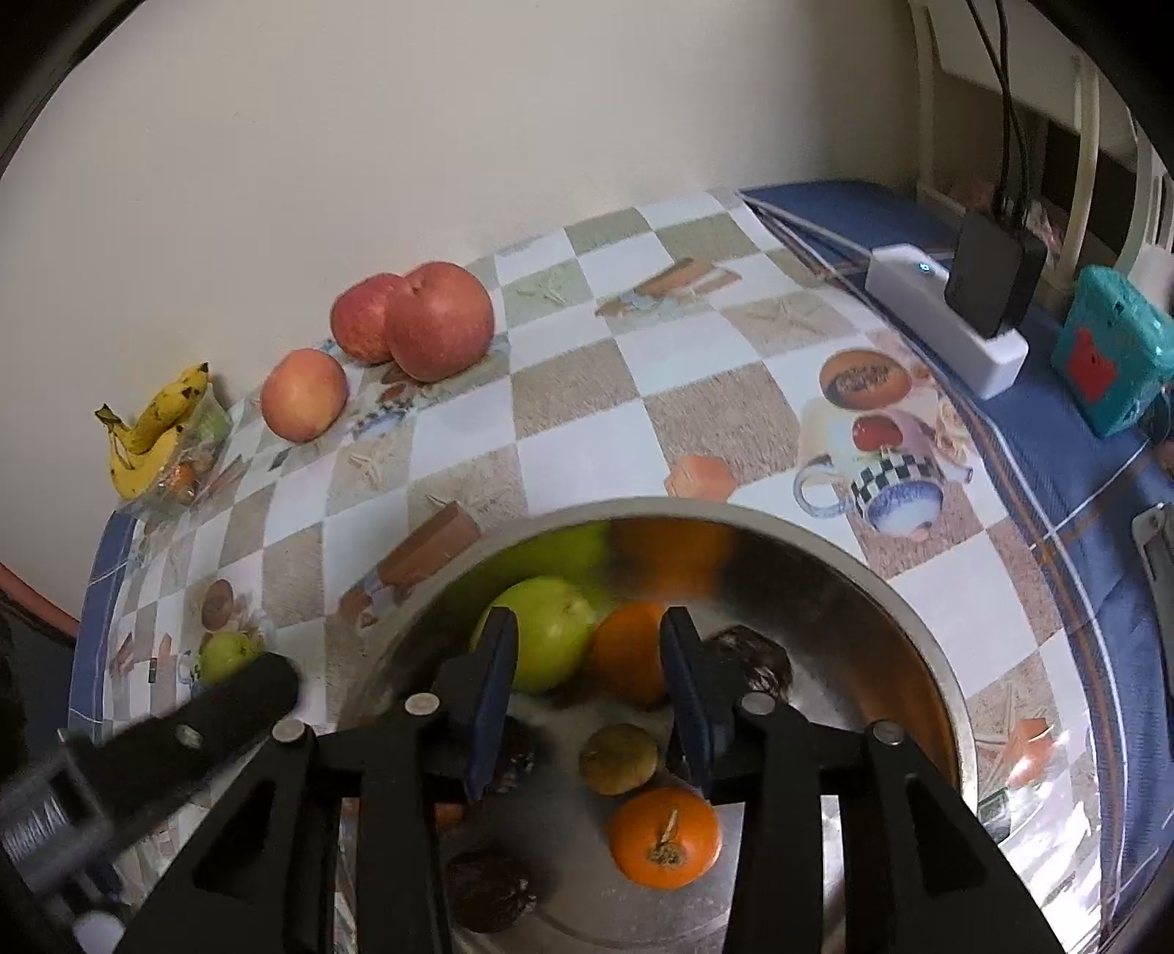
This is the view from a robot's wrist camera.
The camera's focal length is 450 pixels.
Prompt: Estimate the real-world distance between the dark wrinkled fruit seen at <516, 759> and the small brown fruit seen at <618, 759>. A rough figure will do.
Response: 4 centimetres.

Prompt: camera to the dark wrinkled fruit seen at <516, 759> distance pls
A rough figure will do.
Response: 14 centimetres.

